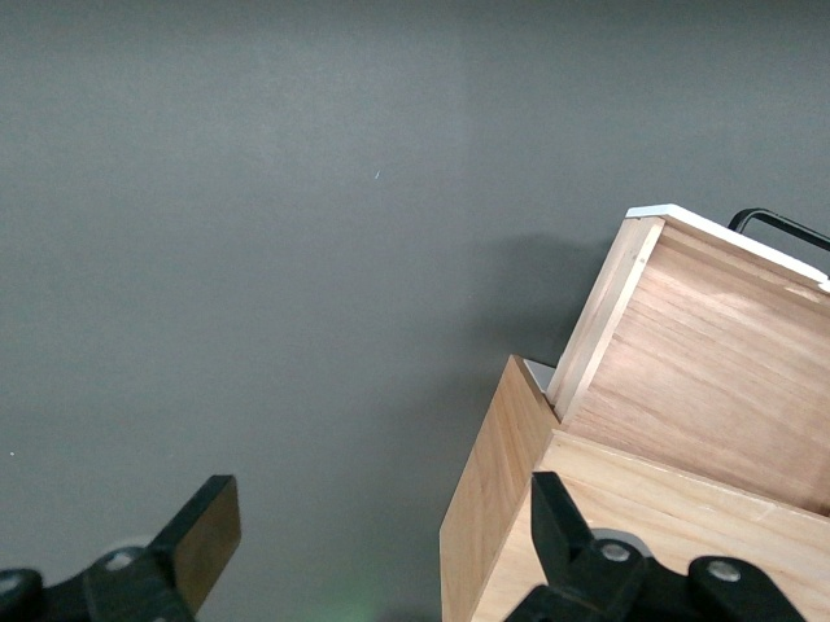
[INFO] gap fingertips the black bar handle (m): 0.421
